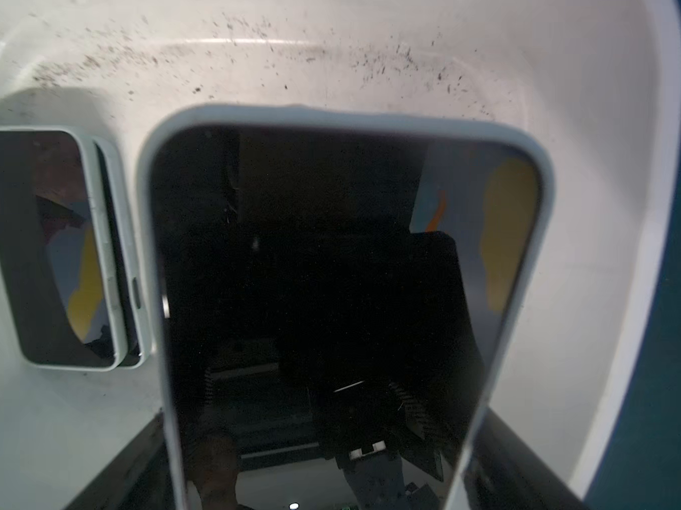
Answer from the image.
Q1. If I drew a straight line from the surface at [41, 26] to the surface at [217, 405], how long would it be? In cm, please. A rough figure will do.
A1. It's about 20 cm.

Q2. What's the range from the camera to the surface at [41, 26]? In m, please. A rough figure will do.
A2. The camera is 0.15 m from the surface at [41, 26].

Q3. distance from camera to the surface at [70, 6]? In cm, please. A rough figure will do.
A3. Its depth is about 15 cm.

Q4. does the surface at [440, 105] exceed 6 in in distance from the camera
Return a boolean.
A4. true

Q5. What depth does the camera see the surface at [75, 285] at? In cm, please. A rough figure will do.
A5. 20 cm from the camera.

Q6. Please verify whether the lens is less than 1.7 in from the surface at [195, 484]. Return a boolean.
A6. false

